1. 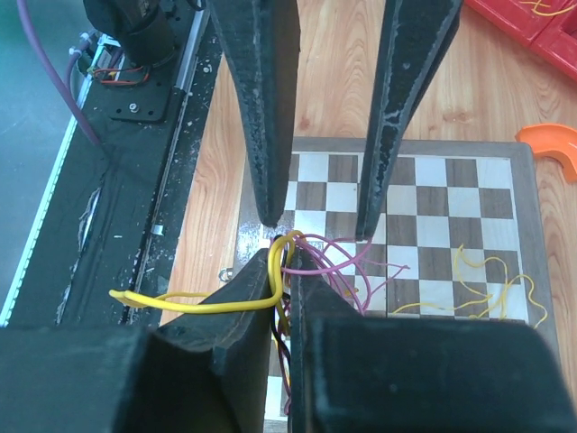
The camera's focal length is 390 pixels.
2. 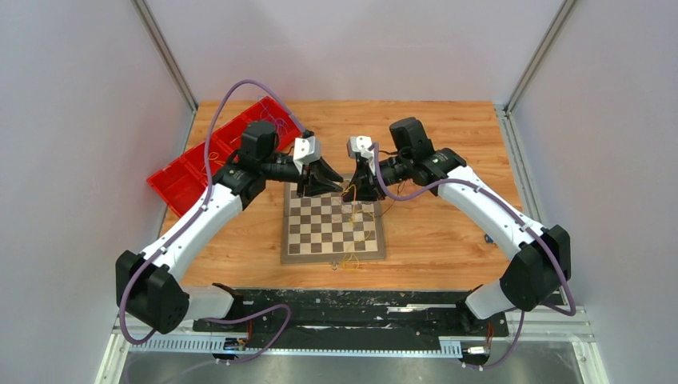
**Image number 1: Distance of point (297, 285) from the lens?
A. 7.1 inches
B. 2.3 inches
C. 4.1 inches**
C.

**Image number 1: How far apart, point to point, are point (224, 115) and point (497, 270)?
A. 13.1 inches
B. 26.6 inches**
A.

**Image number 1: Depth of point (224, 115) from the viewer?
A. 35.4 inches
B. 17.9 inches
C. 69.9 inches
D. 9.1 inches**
B.

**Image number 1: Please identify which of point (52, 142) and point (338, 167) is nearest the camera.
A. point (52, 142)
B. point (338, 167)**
B.

